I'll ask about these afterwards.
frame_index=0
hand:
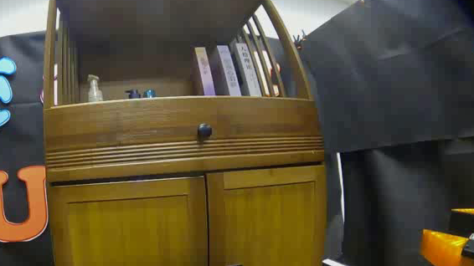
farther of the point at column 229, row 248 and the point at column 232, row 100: The point at column 232, row 100
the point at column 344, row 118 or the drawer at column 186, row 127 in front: The drawer at column 186, row 127
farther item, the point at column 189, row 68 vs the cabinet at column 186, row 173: The point at column 189, row 68
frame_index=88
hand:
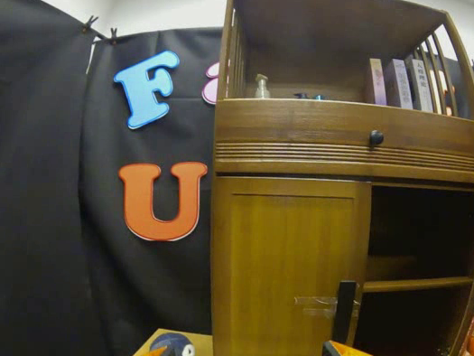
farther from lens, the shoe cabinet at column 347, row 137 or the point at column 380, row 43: The point at column 380, row 43
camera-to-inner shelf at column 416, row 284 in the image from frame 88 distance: 41.8 cm
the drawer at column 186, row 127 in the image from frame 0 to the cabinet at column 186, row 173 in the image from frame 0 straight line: 8.9 cm
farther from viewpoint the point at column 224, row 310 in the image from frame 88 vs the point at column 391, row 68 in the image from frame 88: The point at column 391, row 68 in the image from frame 88
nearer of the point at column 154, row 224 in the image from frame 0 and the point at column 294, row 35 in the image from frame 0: The point at column 154, row 224 in the image from frame 0
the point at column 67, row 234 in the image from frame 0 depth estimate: 32.4 cm
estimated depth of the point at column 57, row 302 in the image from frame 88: 72.3 cm
